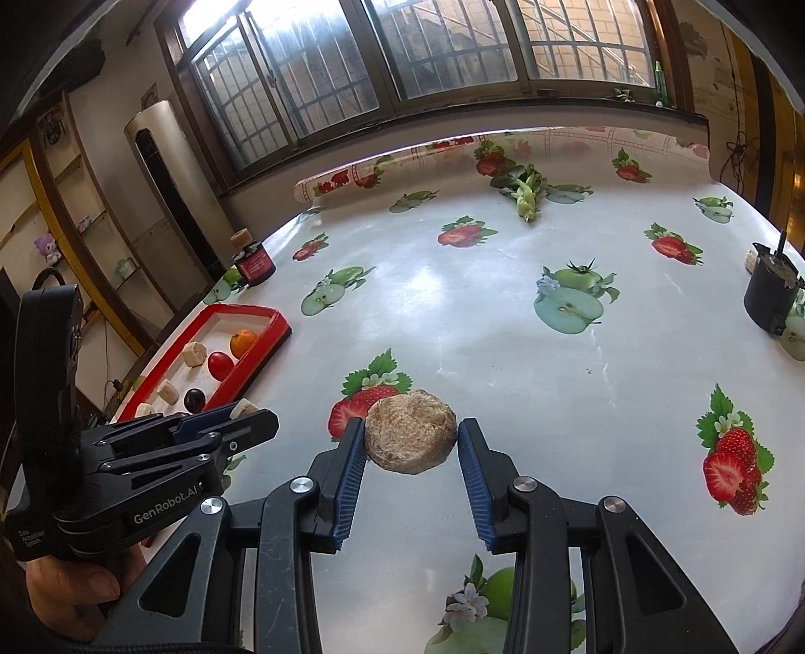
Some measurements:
To grasp the round beige puck, what opening width is needed? 35 millimetres
How far into the scene is the round beige puck, counting from the camera? 109 millimetres
